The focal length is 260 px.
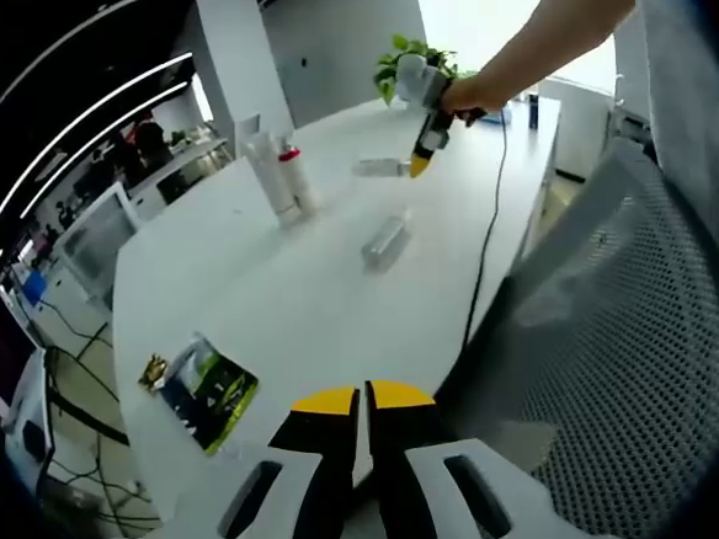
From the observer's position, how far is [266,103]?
2.440m

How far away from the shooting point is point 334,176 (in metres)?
0.603

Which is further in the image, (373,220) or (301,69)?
(301,69)

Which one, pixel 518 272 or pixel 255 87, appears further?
pixel 255 87

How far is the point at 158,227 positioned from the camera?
2.380 feet

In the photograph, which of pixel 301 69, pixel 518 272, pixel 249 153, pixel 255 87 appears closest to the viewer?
pixel 518 272

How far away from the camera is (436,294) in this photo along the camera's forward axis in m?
0.297

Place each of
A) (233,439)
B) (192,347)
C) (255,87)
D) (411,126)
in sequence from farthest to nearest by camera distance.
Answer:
(255,87) > (411,126) > (192,347) > (233,439)

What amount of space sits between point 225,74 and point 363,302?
3000 millimetres

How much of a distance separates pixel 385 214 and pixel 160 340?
1.468 ft

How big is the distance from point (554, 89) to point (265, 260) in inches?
95.64

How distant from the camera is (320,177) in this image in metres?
0.615

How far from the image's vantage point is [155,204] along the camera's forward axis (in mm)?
1755

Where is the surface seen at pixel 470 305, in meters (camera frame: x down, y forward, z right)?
(0.042, 0.276, 0.126)

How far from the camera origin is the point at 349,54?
7.429 feet

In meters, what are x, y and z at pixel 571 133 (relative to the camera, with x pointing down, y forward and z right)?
(-1.157, 1.454, 1.828)

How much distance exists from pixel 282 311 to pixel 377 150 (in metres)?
0.541

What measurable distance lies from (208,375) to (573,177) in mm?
2724

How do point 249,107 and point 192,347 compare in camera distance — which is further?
point 249,107

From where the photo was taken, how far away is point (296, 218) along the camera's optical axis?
0.484 metres

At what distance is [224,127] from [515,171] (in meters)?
3.068

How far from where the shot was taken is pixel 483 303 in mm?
273

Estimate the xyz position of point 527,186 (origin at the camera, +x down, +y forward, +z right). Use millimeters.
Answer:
(-162, 420, 332)
